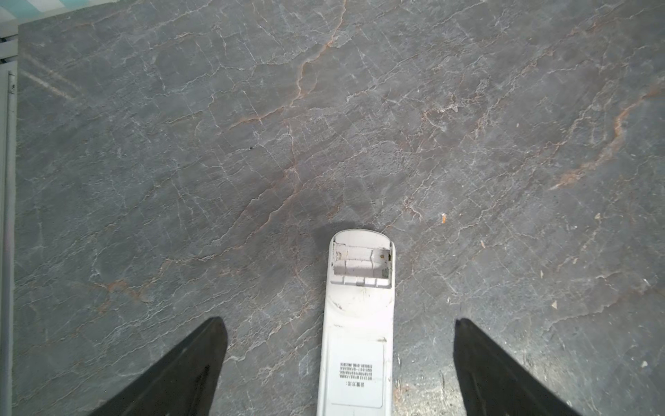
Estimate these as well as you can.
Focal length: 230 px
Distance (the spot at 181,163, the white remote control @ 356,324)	8 inches
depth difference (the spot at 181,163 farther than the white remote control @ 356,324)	2 inches
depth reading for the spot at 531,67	10 inches
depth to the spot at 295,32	10 inches
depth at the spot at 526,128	9 inches
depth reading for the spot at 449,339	8 inches
